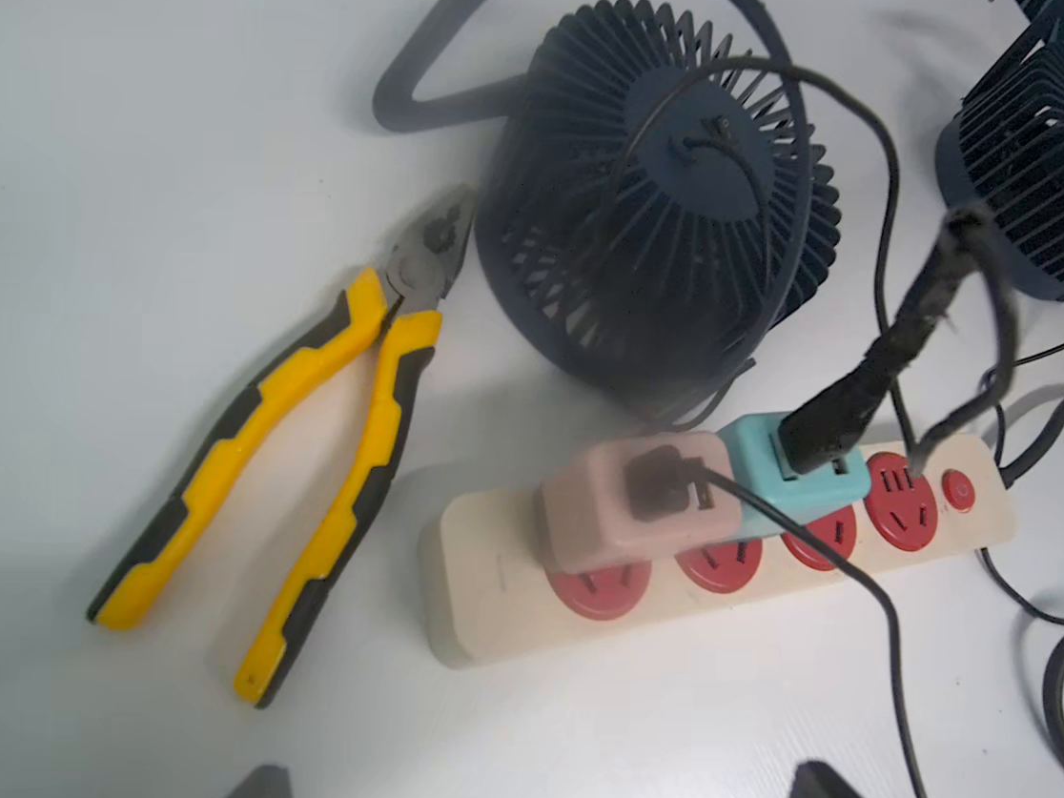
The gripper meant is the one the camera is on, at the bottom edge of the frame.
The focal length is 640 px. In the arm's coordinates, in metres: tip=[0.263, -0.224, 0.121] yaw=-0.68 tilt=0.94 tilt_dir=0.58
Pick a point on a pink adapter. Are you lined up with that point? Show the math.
Pink adapter: pixel (625, 510)
Spot straight below the gripper: (397, 756)
Error right in the picture ≈ 0.032 m
Error up in the picture ≈ 0.051 m
Picture right, in the arm's axes = (cos(yaw), sin(yaw)) = (cos(-0.68), sin(-0.68)) = (0.778, -0.629)
Picture up, in the arm's axes = (-sin(yaw), cos(yaw)) = (0.629, 0.778)
Move = error right × picture right + error up × picture up = 0.032 × (0.778, -0.629) + 0.051 × (0.629, 0.778) = (0.057, 0.020) m
New position = tip + move = (0.263, -0.224) + (0.057, 0.020) = (0.320, -0.204) m
Length of the move = √(0.057² + 0.020²) = 0.060 m
Lined up (within 0.02 m)? 0.060 ≥ 0.02, so no
